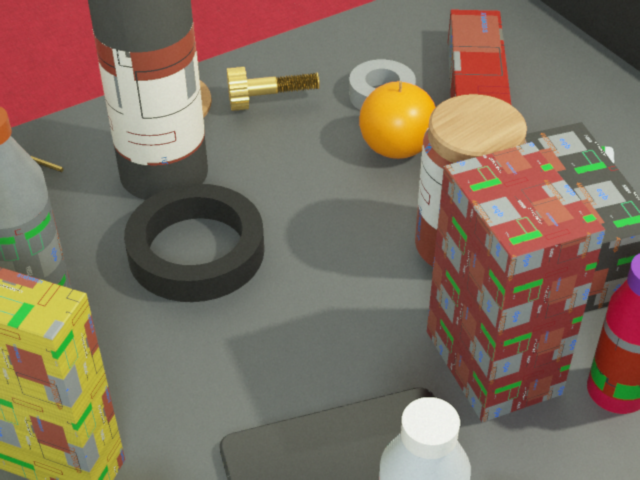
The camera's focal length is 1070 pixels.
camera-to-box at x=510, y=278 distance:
63.3 cm
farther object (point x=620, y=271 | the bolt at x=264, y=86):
The bolt at x=264, y=86
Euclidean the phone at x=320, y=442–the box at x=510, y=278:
17.9 cm
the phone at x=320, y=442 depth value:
71.5 cm
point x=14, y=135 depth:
95.7 cm
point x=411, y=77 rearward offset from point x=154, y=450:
26.4 cm
